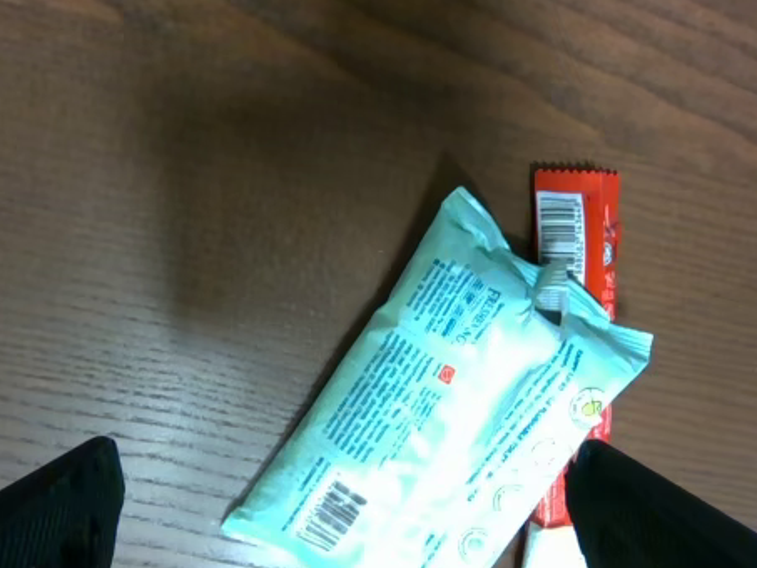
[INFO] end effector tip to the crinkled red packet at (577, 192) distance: 13.5 centimetres
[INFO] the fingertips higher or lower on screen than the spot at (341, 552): higher
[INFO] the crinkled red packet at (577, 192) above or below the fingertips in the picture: above
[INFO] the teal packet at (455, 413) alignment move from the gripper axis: right 3.5 centimetres, down 3.6 centimetres
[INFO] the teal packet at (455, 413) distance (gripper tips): 7.7 centimetres
